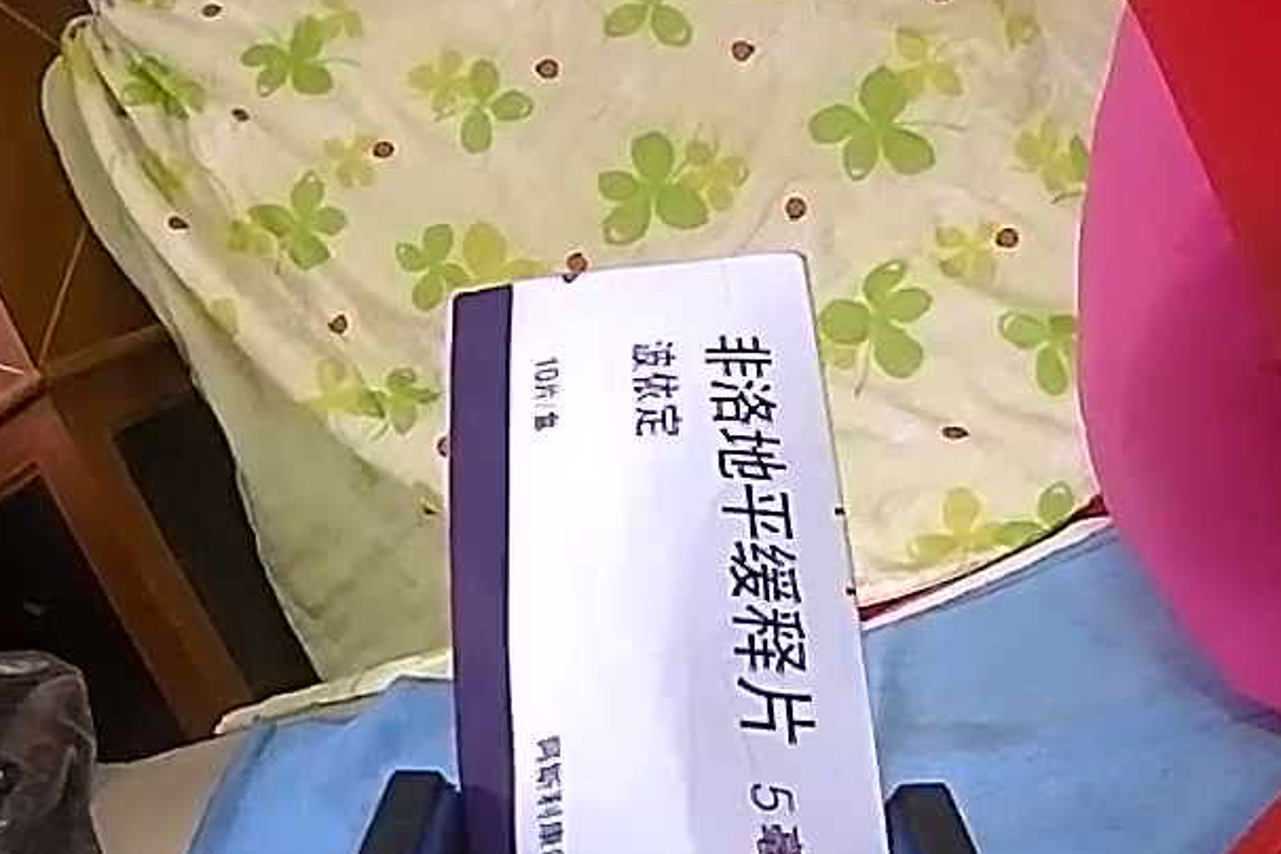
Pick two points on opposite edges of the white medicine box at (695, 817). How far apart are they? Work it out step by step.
Actual span ≈ 3.7 cm
Endpoints: (474, 834), (881, 804)
Span in pixels = √((881 − 474)² + (834 − 804)²) = 408 px
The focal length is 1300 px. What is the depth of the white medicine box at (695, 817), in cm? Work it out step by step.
Depth = focal length × actual span ÷ span in pixels = 1300 × 3.7 ÷ 408 = 11.8 cm
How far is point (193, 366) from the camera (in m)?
1.297
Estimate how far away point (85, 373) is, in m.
1.194
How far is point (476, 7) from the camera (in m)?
1.137
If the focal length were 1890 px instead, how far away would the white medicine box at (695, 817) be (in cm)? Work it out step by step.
Depth = focal length × actual span ÷ span in pixels = 1890 × 3.7 ÷ 408 = 17.1 cm
